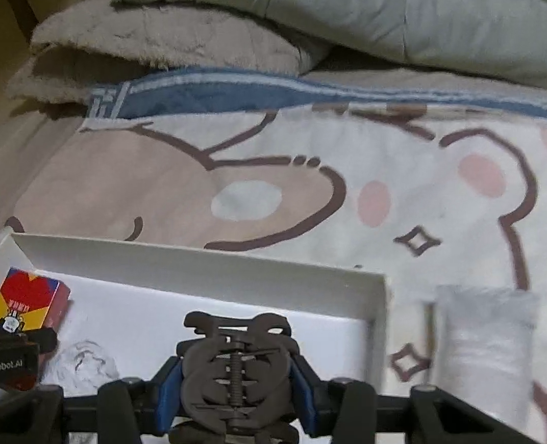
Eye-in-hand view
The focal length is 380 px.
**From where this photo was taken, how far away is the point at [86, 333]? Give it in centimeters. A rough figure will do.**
About 26 cm from the camera.

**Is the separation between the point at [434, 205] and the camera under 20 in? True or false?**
True

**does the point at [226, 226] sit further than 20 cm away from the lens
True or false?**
True

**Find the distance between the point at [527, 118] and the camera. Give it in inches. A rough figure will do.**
Close to 13 in.

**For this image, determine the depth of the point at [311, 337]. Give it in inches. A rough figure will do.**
Looks like 9 in.

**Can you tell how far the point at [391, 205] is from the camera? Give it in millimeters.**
Its depth is about 308 mm.

